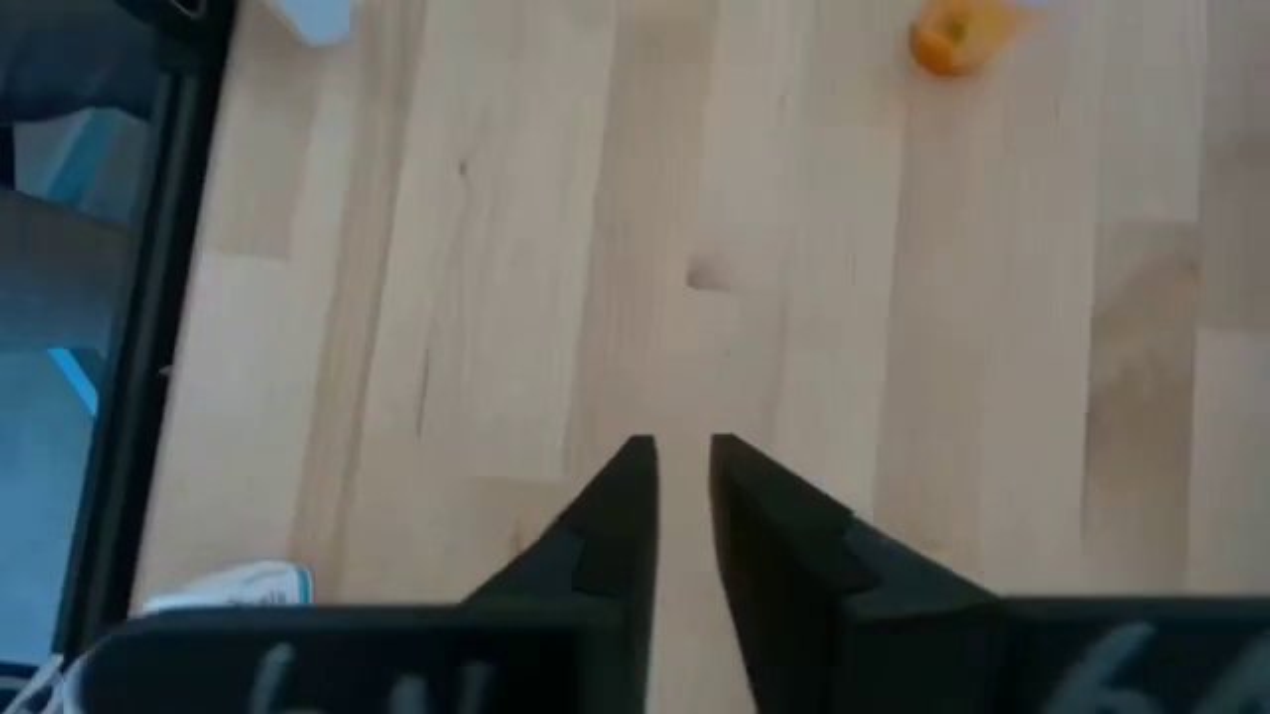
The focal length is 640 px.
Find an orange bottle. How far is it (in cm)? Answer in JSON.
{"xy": [963, 30], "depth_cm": 28.1}
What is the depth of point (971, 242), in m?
0.297
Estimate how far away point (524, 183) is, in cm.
30.7
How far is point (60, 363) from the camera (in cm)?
113.6
